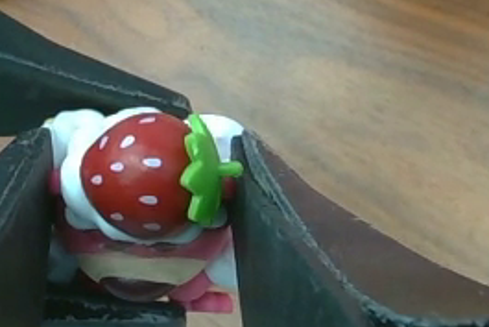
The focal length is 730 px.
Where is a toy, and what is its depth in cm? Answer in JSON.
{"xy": [143, 176], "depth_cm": 11.8}
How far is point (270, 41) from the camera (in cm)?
35.3
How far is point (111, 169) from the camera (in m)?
0.12
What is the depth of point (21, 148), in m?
0.13
